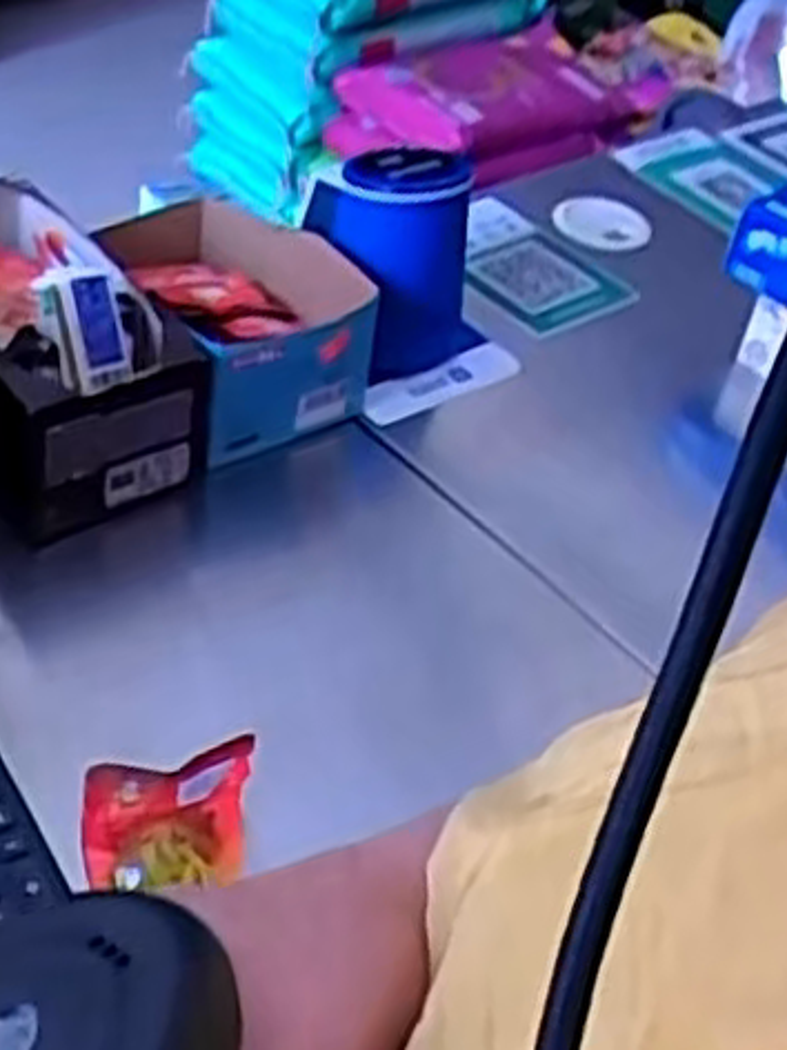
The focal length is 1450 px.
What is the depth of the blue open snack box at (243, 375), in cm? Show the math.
Edges: (197, 198), (314, 432)
Actual size ≈ 15.7 cm
Size in the image = √((314 − 197)² + (432 − 198)²) = 262 px
Distance = focal length × actual size ÷ size in the image = 1450 × 15.7 ÷ 262 = 86.9 cm
